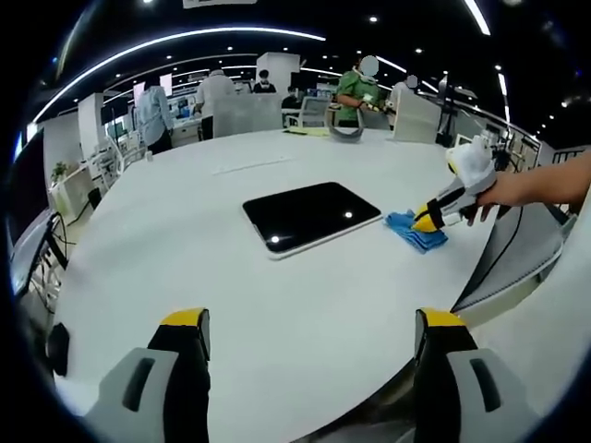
closest to lens, the blue cloth @ 414,233 or point 232,197: The blue cloth @ 414,233.
which nearer the white desk @ 185,231 vs point 369,145: The white desk @ 185,231.
Euclidean distance the blue cloth @ 414,233 to the white desk @ 185,231: 41.4 centimetres.
closer to viewer point 187,192 vs point 283,260: Point 283,260.
point 235,194 to point 402,280 straight line: 37.2 centimetres.
point 235,194 depth (from camera): 41.9 centimetres.
